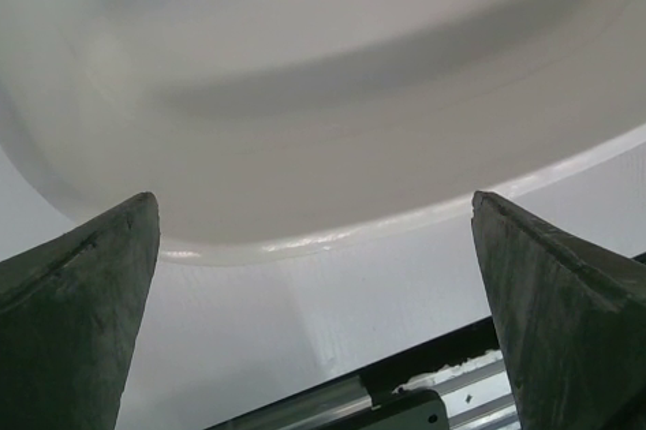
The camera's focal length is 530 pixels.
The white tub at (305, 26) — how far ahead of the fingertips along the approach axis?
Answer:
12.6 cm
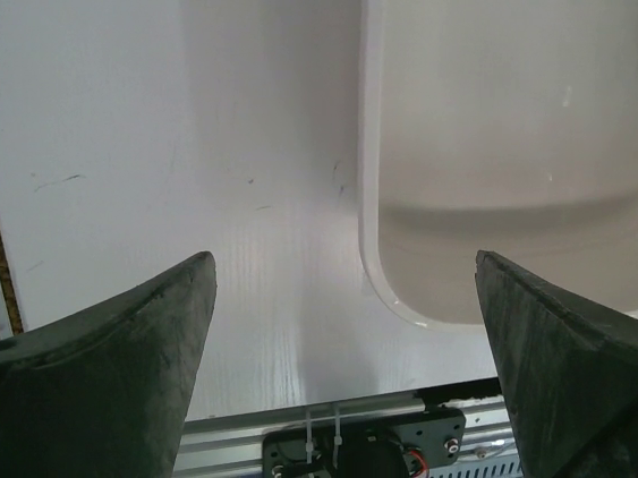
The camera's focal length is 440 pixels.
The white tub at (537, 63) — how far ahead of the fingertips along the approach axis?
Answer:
20.5 cm
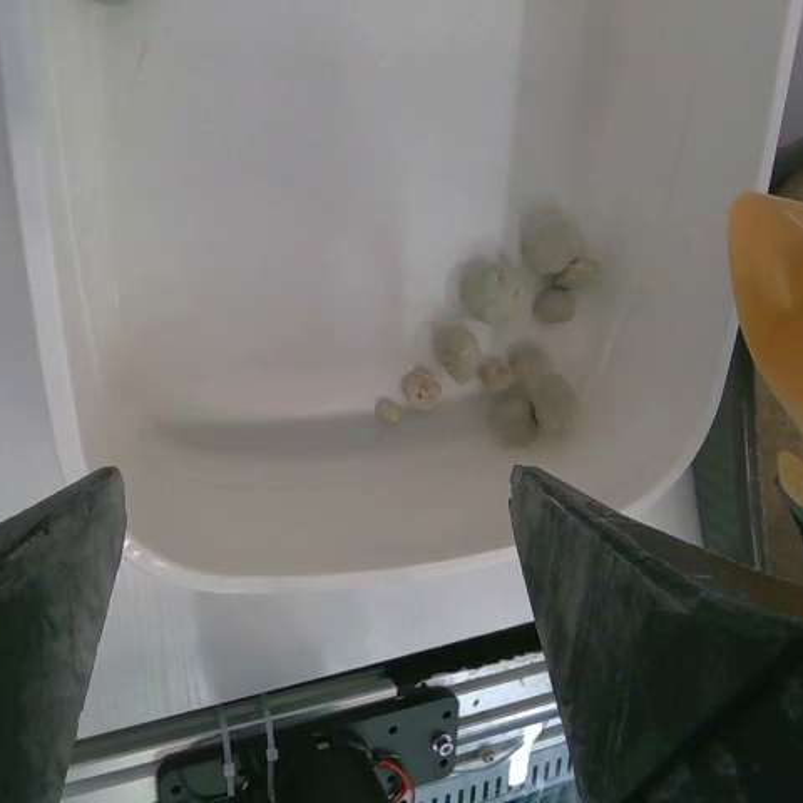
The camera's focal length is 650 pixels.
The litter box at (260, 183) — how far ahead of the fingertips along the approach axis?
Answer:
20.4 cm
